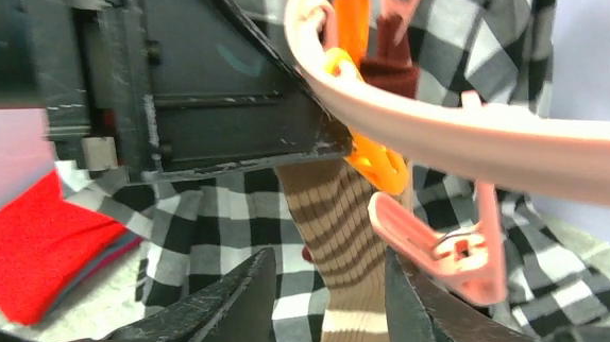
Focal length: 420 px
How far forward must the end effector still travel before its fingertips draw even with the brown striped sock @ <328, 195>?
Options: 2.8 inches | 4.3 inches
2.8 inches
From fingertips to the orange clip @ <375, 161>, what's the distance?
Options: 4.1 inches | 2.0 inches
2.0 inches
